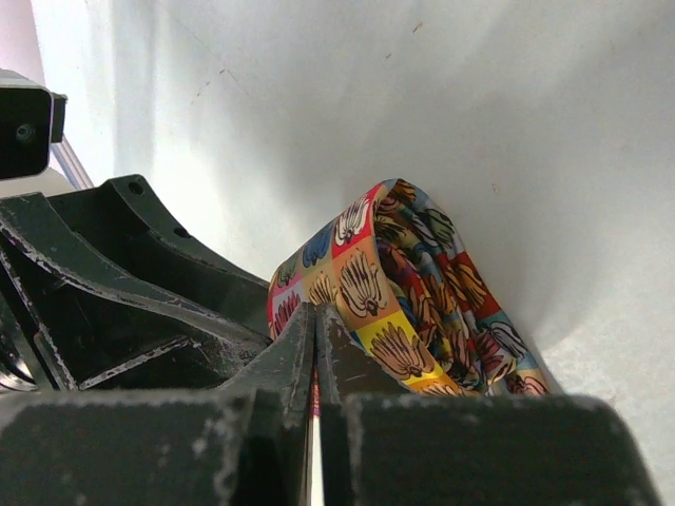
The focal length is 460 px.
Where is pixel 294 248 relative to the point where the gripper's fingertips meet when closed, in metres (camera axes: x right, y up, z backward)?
(-0.015, 0.021, -0.091)

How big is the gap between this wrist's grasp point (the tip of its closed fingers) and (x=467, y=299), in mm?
52

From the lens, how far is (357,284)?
14.0 cm

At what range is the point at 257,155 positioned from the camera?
238 millimetres

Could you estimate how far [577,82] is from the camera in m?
0.12

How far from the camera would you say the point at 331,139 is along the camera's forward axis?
0.628ft

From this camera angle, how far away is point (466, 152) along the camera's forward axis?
14.6cm

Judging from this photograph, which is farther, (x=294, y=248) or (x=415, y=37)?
(x=294, y=248)

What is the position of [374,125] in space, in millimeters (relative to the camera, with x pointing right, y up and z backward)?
(14, 48, -171)

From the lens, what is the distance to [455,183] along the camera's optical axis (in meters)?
0.15

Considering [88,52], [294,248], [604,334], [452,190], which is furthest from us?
[88,52]

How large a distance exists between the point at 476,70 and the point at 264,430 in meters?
0.13

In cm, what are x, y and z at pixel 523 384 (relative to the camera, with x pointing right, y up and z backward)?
(6.1, -4.4, -15.3)

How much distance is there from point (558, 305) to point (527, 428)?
12.0 centimetres

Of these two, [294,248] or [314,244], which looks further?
[294,248]

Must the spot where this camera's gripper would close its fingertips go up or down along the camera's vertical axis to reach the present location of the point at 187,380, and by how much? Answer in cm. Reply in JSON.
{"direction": "down", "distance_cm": 3.0}

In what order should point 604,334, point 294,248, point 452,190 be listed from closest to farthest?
1. point 604,334
2. point 452,190
3. point 294,248

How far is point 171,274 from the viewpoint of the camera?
0.632ft

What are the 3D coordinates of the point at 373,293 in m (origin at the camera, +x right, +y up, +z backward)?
(0.011, -0.012, -0.137)

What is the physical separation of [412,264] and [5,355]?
0.18 m

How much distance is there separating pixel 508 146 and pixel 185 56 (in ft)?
0.68

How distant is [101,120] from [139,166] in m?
0.09

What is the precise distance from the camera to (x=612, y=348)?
13.2cm

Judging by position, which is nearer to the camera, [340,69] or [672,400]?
[672,400]

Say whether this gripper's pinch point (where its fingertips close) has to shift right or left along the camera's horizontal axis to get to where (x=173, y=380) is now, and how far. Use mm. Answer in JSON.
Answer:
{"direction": "left", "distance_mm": 55}

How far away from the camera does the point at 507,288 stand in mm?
152

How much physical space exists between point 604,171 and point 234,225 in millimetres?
213
